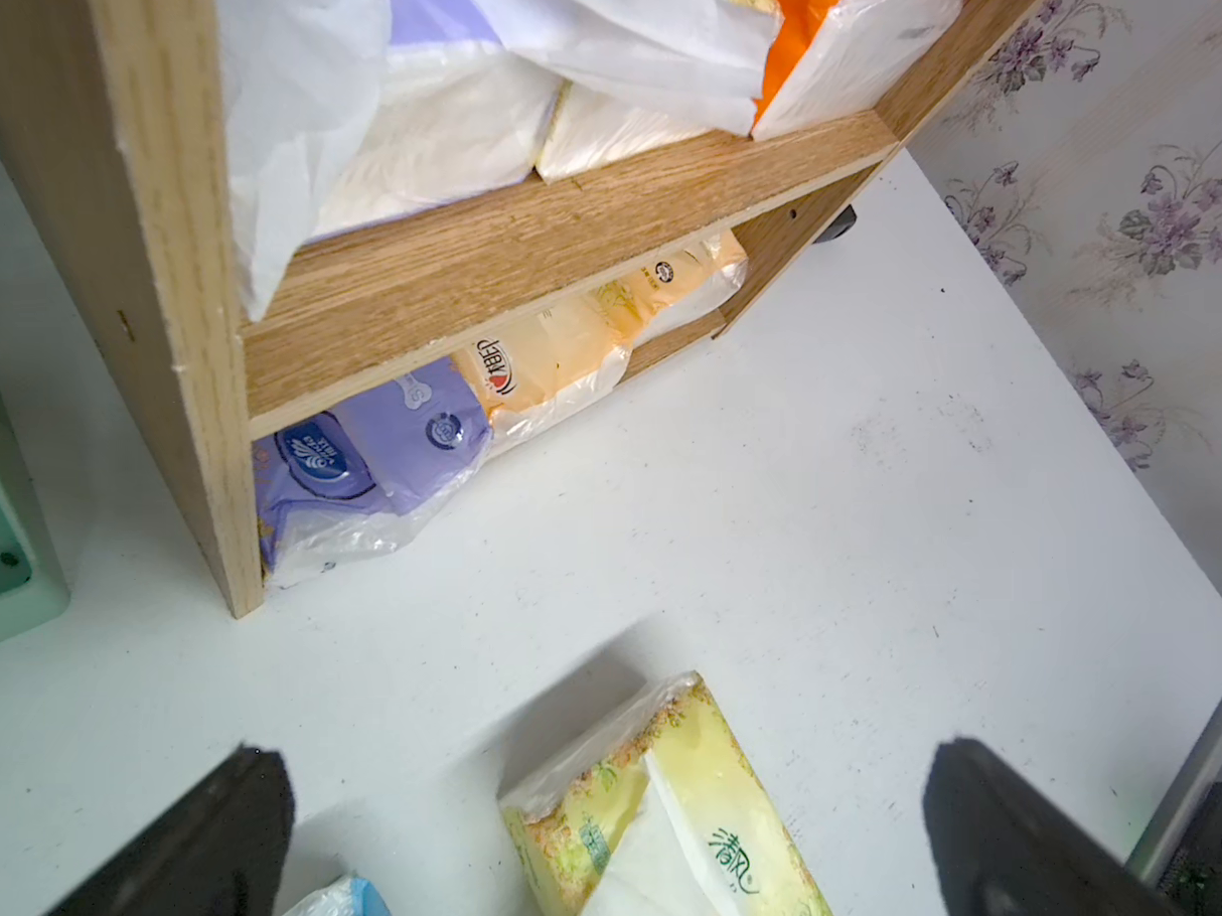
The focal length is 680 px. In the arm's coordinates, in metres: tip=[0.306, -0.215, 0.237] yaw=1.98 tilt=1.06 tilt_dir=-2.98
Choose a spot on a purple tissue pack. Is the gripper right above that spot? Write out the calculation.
Purple tissue pack: at (380, 446)
Going straight down, the gripper lands at: (389, 805)
Error right in the picture ≈ -0.032 m
Error up in the picture ≈ 0.113 m
Picture right, in the arm's axes = (cos(yaw), sin(yaw)) = (cos(1.98), sin(1.98)) = (-0.398, 0.917)
Picture up, in the arm's axes = (-sin(yaw), cos(yaw)) = (-0.917, -0.398)
Move = error right × picture right + error up × picture up = -0.032 × (-0.398, 0.917) + 0.113 × (-0.917, -0.398) = (-0.091, -0.074) m
Target = tip + move = (0.306, -0.215) + (-0.091, -0.074) = (0.215, -0.289) m
Length of the move = √((-0.091)² + (-0.074)²) = 0.117 m
Lined up (within 0.02 m)? 0.117 ≥ 0.02, so no
